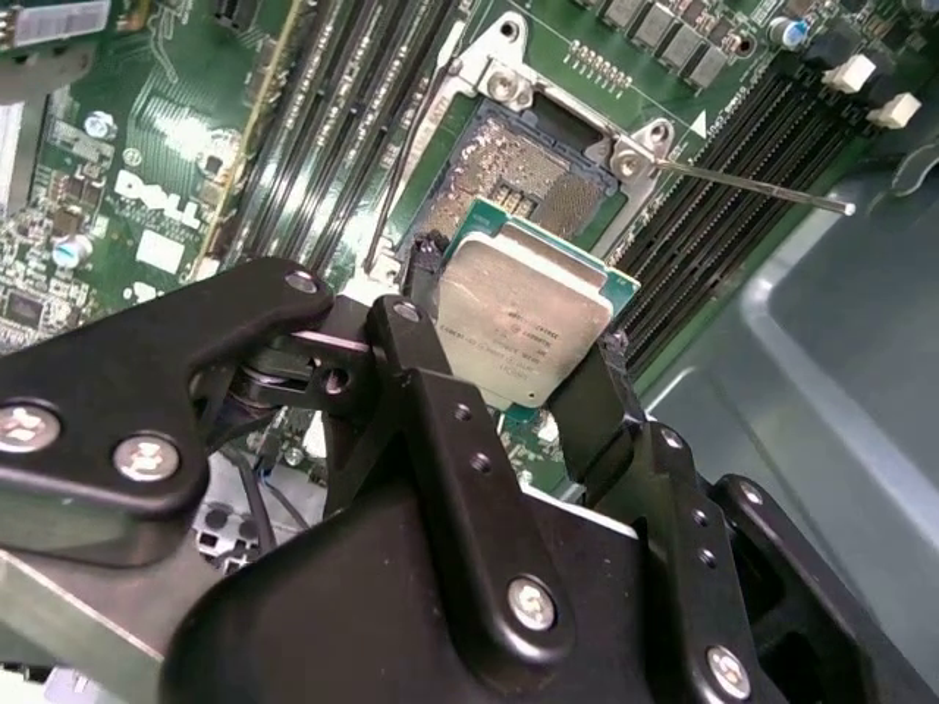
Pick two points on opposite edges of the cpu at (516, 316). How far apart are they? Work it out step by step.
Actual span ≈ 4.3 cm
Edges: (442, 274), (585, 355)
Span in the image = sqrt((585 - 442)^2 + (355 - 274)^2) = 164 px
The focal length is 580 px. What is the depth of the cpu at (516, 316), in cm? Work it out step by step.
Distance from the camera = focal length * actual span / span in the image = 580 * 4.3 / 164 = 15.2 cm
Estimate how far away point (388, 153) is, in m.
0.18
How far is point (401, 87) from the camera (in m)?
0.17
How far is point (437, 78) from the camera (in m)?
0.17
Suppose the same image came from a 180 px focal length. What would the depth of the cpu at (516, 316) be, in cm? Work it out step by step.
Distance from the camera = focal length * actual span / span in the image = 180 * 4.3 / 164 = 4.7 cm
